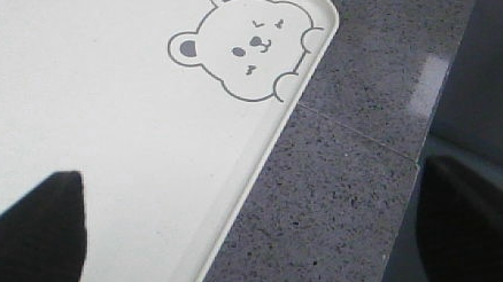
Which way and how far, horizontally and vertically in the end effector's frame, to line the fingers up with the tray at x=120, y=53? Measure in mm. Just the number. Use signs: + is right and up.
[-91, -81]
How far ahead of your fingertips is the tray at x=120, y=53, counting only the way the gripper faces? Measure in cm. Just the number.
29.6
